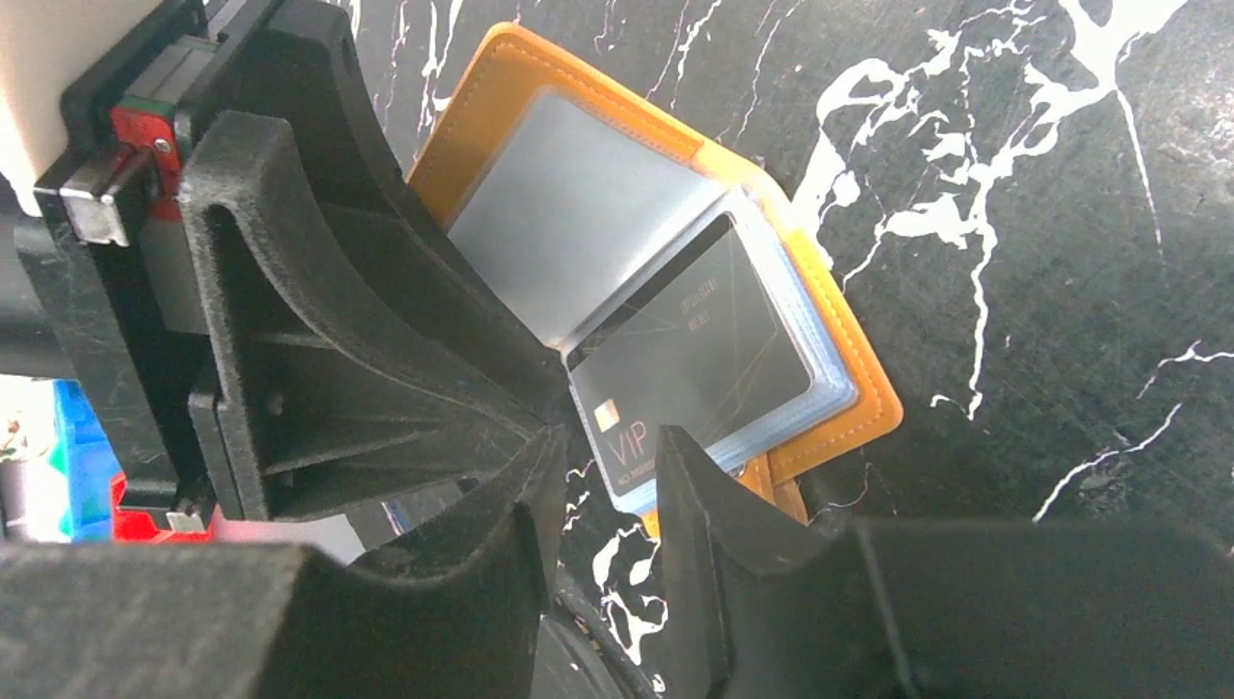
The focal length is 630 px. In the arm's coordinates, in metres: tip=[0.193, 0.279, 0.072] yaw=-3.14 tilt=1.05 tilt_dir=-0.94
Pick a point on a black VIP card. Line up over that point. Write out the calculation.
Black VIP card: at (687, 363)
Spot straight below the gripper: (719, 411)
Offset right in the picture ~ -0.011 m
Offset up in the picture ~ 0.013 m
Picture right, in the arm's axes = (cos(yaw), sin(yaw)) = (cos(-3.14), sin(-3.14)) = (-1.000, -0.002)
Picture up, in the arm's axes = (-sin(yaw), cos(yaw)) = (0.002, -1.000)
Move = offset right * picture right + offset up * picture up = -0.011 * (-1.000, -0.002) + 0.013 * (0.002, -1.000) = (0.011, -0.013) m
New position = tip + move = (0.193, 0.279) + (0.011, -0.013) = (0.204, 0.266) m
Length of the move = sqrt(0.011**2 + (-0.013)**2) = 0.017 m
Lined up already (within 0.02 m)? 0.017 < 0.02, so yes
